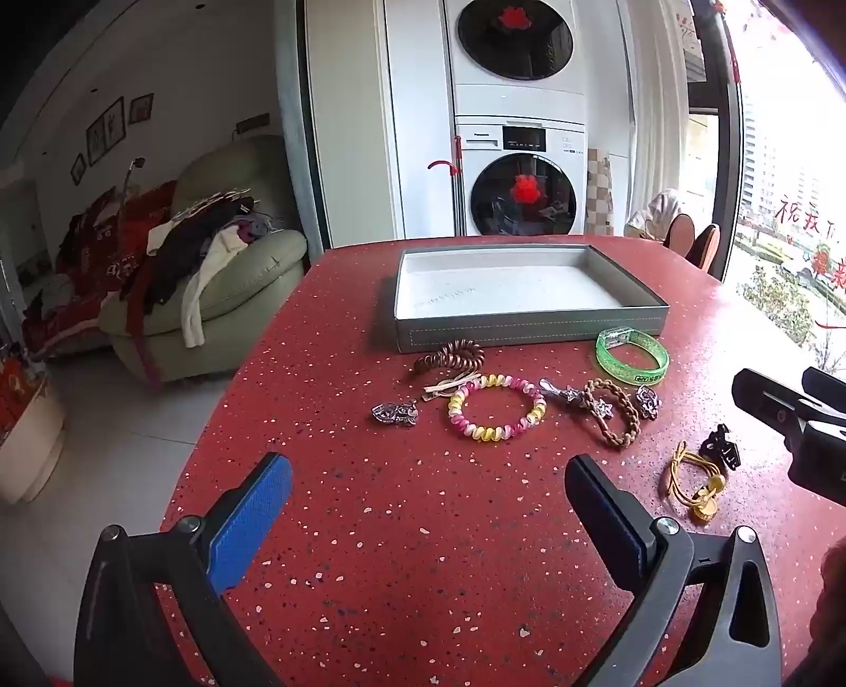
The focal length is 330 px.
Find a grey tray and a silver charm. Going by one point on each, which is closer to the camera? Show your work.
Grey tray: pixel (506, 294), depth ≈ 37.9 cm
Silver charm: pixel (392, 414), depth ≈ 23.4 cm
Comparison: 23.4 < 37.9
Answer: silver charm
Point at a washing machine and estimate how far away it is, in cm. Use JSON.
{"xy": [524, 170], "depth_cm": 121.2}
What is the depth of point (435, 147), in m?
1.212
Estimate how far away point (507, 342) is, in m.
0.297
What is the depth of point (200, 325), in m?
0.915
